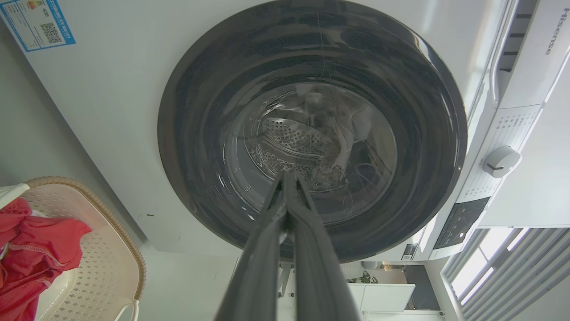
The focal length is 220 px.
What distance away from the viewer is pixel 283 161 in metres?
0.441

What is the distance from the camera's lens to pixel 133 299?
1.395 ft

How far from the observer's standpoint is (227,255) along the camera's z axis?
0.569 meters

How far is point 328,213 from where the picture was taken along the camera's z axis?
18.87 inches

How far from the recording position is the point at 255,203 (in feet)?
1.551

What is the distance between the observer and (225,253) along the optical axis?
1.865ft

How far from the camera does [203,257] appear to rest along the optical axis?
60.5 centimetres
